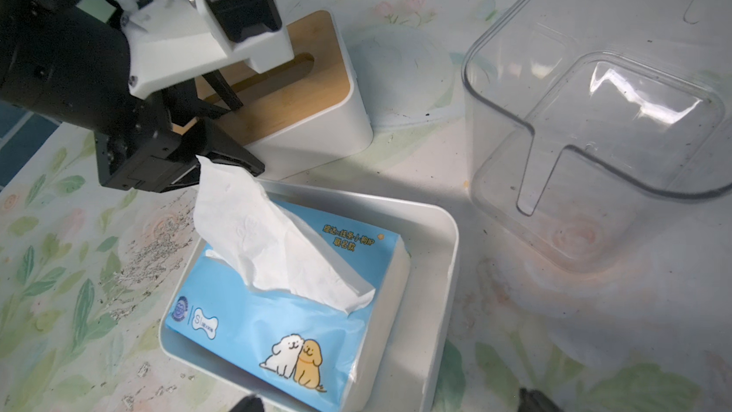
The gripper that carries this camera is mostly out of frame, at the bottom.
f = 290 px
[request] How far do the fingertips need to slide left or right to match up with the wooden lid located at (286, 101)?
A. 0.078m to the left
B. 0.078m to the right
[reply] A.
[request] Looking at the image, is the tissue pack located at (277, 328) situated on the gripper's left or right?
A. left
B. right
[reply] A.
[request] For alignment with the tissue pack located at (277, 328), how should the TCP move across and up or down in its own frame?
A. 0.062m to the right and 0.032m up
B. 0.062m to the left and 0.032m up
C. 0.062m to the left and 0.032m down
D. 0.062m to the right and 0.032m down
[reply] C.
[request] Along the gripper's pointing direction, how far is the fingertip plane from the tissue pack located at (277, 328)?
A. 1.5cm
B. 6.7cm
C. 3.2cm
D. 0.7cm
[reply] B.
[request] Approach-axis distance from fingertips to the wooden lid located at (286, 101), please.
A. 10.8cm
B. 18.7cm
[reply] B.
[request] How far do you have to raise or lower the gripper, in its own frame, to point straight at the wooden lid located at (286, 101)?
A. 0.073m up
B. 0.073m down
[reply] A.
